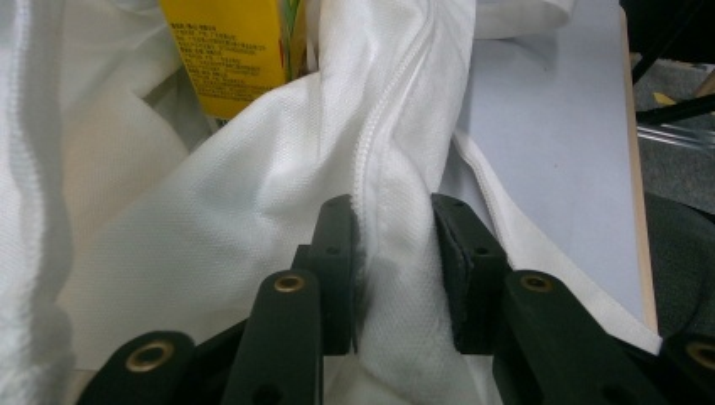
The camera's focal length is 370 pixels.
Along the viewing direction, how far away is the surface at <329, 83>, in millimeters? It's roughly 106 mm from the lens.
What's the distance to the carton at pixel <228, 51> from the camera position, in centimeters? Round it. I'd say 14 cm.
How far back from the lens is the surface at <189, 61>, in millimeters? Depth: 142 mm.
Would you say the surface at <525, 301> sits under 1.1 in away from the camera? No.
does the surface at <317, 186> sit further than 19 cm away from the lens No.
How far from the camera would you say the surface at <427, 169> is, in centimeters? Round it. It's about 11 cm away.
